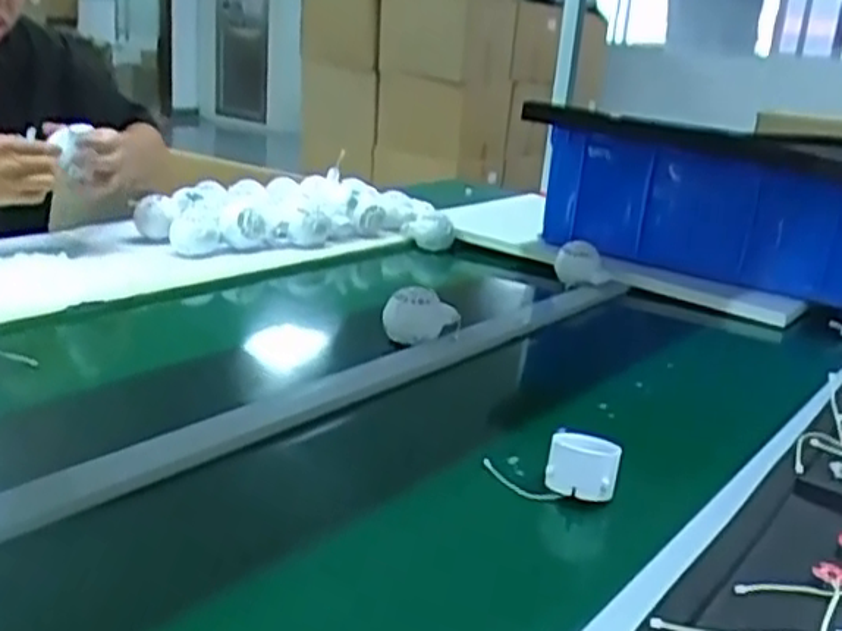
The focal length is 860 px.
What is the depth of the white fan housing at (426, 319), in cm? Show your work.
Endpoints: (381, 316), (460, 316)
Real span ≈ 8.7 cm
Apparent span = 460 - 381 = 79 px
Depth = focal length * real span / apparent span = 860 * 8.7 / 79 = 94.7 cm
